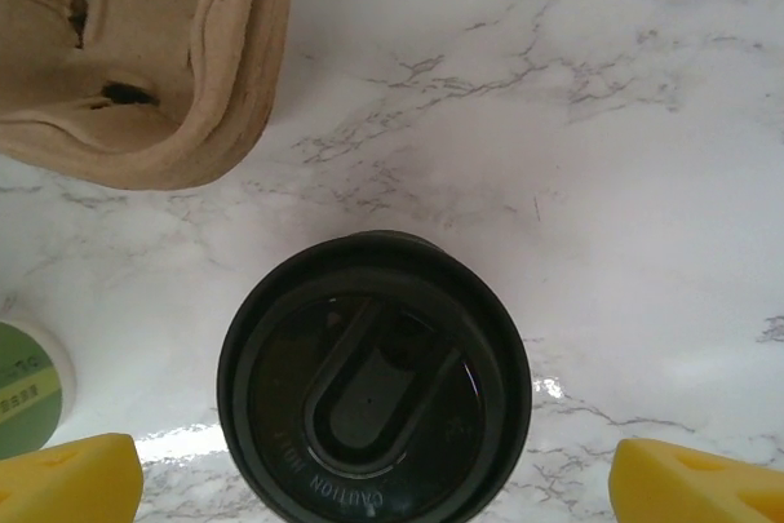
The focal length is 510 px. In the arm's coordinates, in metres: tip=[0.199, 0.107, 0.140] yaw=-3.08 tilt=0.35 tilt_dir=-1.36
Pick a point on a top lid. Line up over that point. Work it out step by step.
Top lid: pixel (373, 391)
Going straight down, the gripper lands at: (384, 397)
Gap right in the picture ≈ -0.003 m
Gap up in the picture ≈ 0.002 m
Picture right, in the arm's axes = (cos(yaw), sin(yaw)) = (cos(-3.08), sin(-3.08)) = (-0.998, -0.062)
Picture up, in the arm's axes = (-sin(yaw), cos(yaw)) = (0.062, -0.998)
Move = gap right · picture right + gap up · picture up = -0.003 · (-0.998, -0.062) + 0.002 · (0.062, -0.998) = (0.003, -0.002) m
Goal = tip + move = (0.199, 0.107) + (0.003, -0.002) = (0.202, 0.105) m
Distance to move = √(0.003² + (-0.002)²) = 0.004 m
Lined up before moving (within 0.02 m)? 0.004 < 0.02, so yes
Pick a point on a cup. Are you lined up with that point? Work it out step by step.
Cup: pixel (7, 384)
Going straight down, the gripper lands at: (384, 397)
Gap right in the picture ≈ -0.144 m
Gap up in the picture ≈ -0.017 m (measured in the arm's xy plane; from this camera angle, the point appears above the landing spot)
Picture right, in the arm's axes = (cos(yaw), sin(yaw)) = (cos(-3.08), sin(-3.08)) = (-0.998, -0.062)
Picture up, in the arm's axes = (-sin(yaw), cos(yaw)) = (0.062, -0.998)
Move = gap right · picture right + gap up · picture up = -0.144 · (-0.998, -0.062) + (-0.017) · (0.062, -0.998) = (0.143, 0.026) m
Goal = tip + move = (0.199, 0.107) + (0.143, 0.026) = (0.342, 0.133) m
Distance to move = √(0.143² + 0.026²) = 0.145 m
Lined up (within 0.02 m)? 0.145 ≥ 0.02, so no
